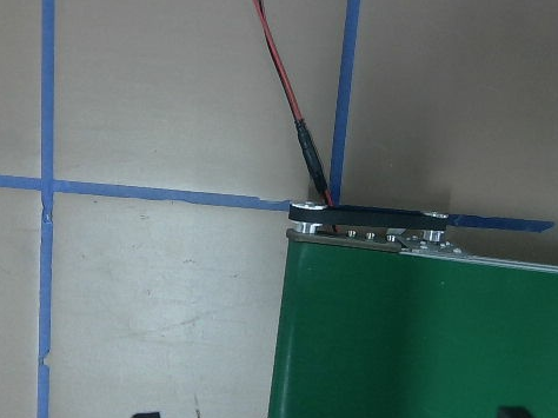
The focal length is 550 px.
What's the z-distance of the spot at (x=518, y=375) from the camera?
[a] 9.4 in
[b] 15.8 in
b

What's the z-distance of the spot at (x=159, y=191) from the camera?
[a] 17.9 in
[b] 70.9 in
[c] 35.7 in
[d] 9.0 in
a

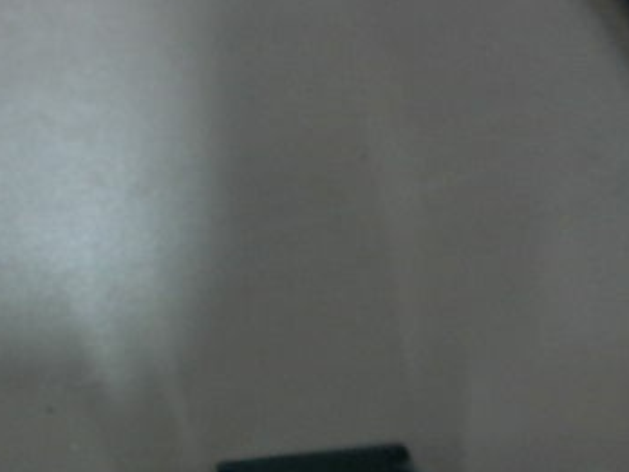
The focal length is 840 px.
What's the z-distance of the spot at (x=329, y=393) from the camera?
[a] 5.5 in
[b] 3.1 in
a

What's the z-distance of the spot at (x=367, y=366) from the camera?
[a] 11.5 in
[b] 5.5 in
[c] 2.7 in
b

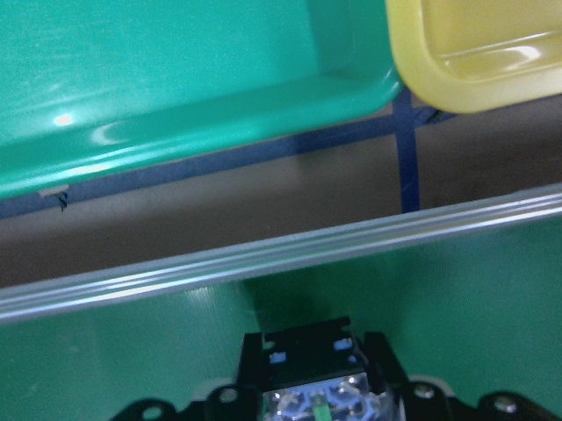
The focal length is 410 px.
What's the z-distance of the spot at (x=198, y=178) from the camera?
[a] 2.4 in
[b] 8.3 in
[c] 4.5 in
b

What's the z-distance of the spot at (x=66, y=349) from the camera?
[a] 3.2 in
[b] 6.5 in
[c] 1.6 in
b

